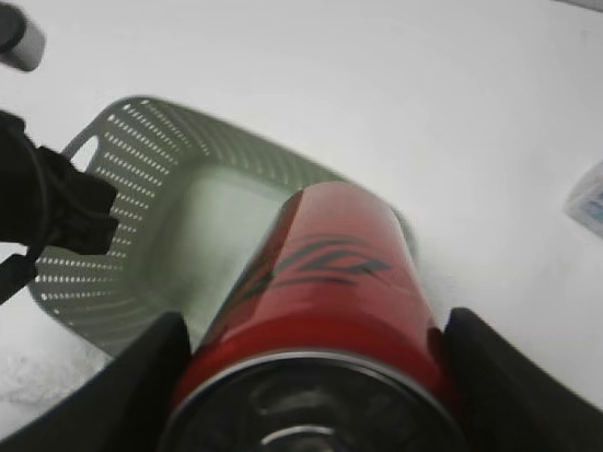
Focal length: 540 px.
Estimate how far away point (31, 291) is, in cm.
32.0
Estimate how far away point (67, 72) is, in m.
0.491
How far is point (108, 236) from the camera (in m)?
0.279
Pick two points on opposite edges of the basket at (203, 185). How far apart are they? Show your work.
Real span: about 16.8 cm
Opposite edges: (62, 323), (235, 128)
Span in the image = sqrt((235 - 62)^2 + (323 - 128)^2) = 261 px
